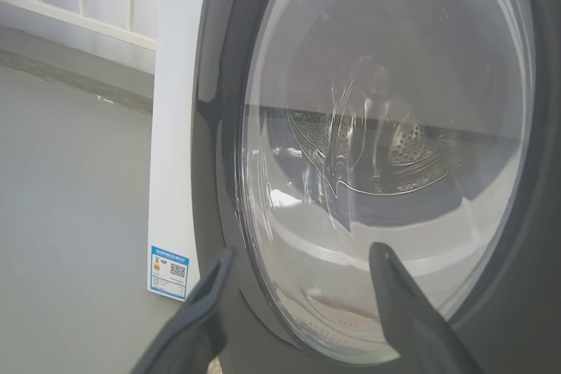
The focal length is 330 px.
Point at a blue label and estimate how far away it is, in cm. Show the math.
Location: (170, 270)
Edges: (149, 272), (188, 274)
Size in pixels = sqrt((188 - 149)^2 + (274 - 272)^2) = 39 px
Actual size: about 6.9 cm
Distance = focal length * actual size / size in pixels = 330 * 6.9 / 39 = 58.4 cm
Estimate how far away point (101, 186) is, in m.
0.82
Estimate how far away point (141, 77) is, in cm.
126.9
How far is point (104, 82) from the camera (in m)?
1.18
